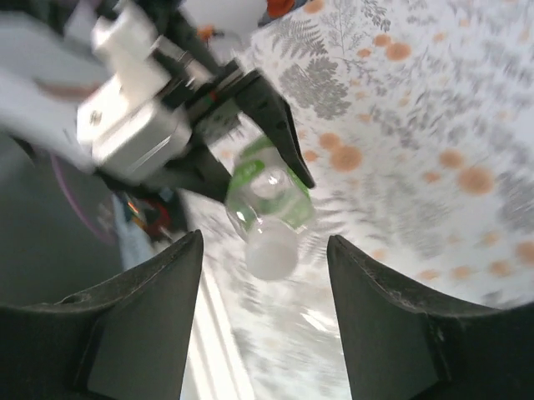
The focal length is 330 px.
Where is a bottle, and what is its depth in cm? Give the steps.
Position in the image: (269, 207)
Opposite edges: (231, 222), (308, 194)
Span in the image = sqrt((308 - 231)**2 + (222 - 194)**2) = 82 px
True span ~ 5.9 cm
Depth = focal length * true span / span in the image = 330 * 5.9 / 82 = 23.7 cm
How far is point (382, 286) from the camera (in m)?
0.087
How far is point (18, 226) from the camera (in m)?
0.518
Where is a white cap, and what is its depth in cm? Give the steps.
Position in the image: (271, 253)
Opposite edges: (272, 221), (272, 280)
Span in the image = 280 - 221 = 59 px
True span ~ 3.6 cm
Depth = focal length * true span / span in the image = 330 * 3.6 / 59 = 20.1 cm
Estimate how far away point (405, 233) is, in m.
0.425
